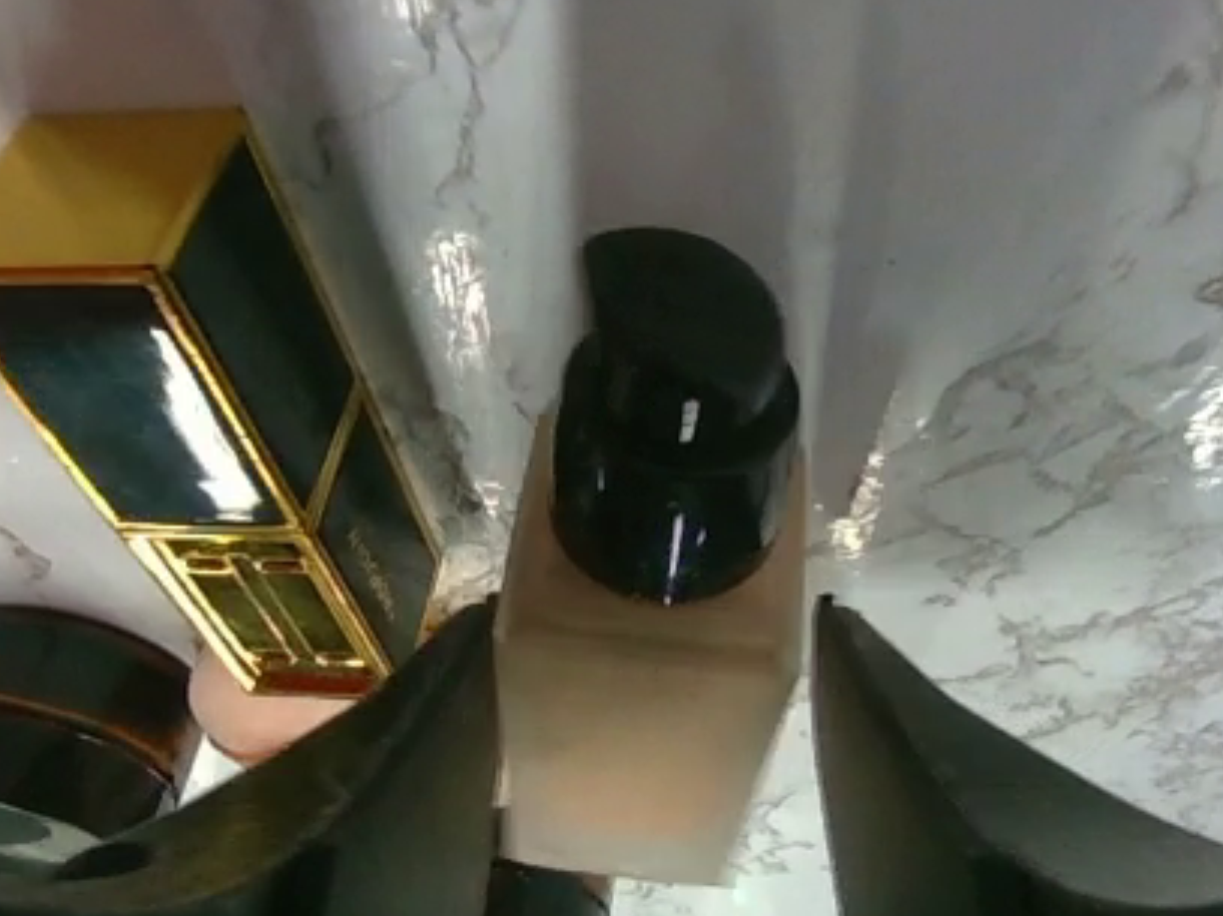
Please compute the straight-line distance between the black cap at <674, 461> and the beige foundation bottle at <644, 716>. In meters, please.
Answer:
0.035 m.
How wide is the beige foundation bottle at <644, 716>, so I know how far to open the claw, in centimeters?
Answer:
3.0 cm.
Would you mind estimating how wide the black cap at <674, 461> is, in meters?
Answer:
0.022 m.
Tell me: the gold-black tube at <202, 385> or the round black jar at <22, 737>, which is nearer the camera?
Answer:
The gold-black tube.
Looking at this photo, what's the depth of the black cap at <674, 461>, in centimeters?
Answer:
10.4 cm.
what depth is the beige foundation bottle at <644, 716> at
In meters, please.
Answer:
0.126 m.
